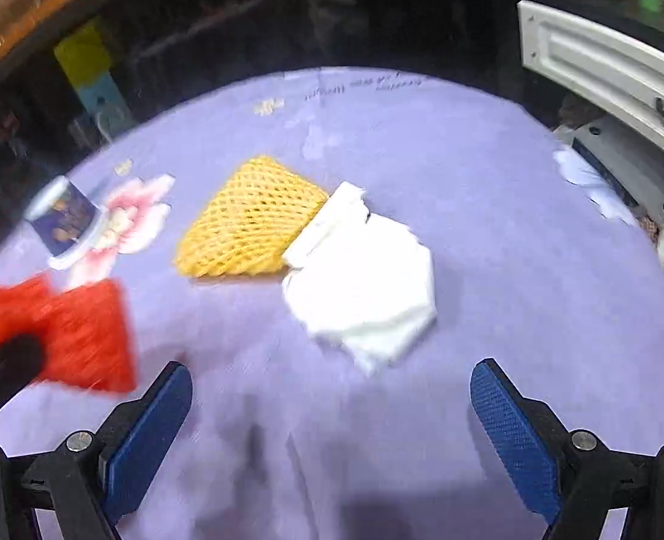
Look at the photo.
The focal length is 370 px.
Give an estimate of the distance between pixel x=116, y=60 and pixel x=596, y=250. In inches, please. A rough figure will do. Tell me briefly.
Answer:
Straight-line distance, pixel x=116, y=60 to pixel x=596, y=250: 59 inches.
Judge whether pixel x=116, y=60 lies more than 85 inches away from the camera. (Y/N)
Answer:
N
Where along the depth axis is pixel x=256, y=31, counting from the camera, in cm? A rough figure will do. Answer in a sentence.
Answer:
In camera coordinates, pixel x=256, y=31 has a depth of 146 centimetres.
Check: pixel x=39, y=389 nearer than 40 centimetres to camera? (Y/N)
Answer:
Y
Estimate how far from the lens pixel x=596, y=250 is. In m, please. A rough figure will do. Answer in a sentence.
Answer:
The camera sees pixel x=596, y=250 at a depth of 0.16 metres.
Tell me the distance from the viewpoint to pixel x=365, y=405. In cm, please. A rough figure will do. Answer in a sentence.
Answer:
From the lens, pixel x=365, y=405 is about 15 centimetres away.
